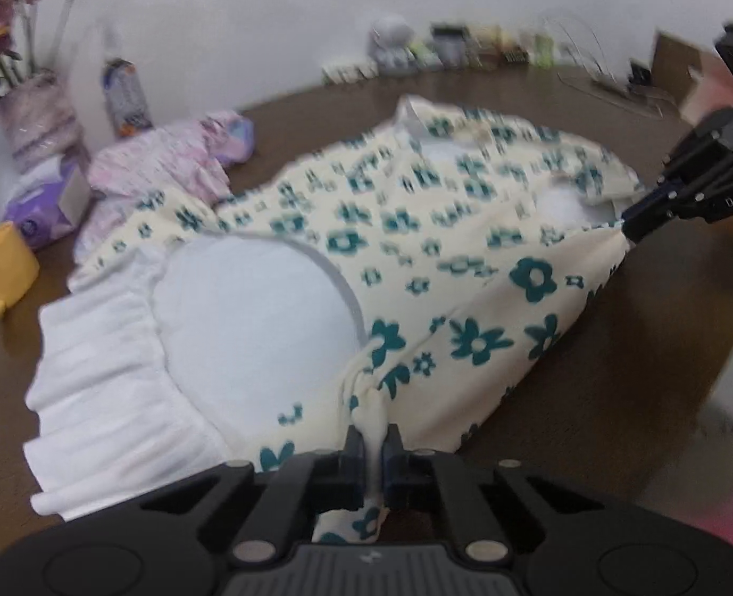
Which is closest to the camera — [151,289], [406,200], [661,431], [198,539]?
[198,539]

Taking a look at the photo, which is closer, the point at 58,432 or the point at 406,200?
the point at 58,432

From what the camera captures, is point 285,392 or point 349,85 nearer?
point 285,392

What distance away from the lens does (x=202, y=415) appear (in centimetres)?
21.0

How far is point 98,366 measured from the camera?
0.237 metres

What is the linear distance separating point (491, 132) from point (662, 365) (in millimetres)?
317

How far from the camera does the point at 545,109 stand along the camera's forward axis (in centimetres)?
53.8

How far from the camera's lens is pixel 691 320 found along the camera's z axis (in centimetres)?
22.4

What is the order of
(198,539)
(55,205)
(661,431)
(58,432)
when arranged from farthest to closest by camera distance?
(55,205), (58,432), (661,431), (198,539)

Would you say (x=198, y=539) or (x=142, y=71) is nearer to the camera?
(x=198, y=539)

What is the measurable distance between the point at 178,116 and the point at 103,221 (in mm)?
360

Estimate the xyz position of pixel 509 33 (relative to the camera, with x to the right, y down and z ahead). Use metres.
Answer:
(0.381, -0.736, 0.854)

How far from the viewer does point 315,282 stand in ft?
0.920

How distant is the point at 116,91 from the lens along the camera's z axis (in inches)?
19.29

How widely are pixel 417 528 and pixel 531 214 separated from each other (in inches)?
10.37

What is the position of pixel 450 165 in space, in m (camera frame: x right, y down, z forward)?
(0.084, -0.136, 0.381)

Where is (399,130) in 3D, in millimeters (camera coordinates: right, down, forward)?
(37, -192, 421)

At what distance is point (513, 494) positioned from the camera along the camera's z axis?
2.93 inches

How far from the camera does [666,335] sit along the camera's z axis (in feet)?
0.716

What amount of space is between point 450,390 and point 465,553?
0.127 metres

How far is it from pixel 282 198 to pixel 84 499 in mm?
294

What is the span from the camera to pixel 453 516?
6.7cm

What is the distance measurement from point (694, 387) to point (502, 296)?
5.88 inches
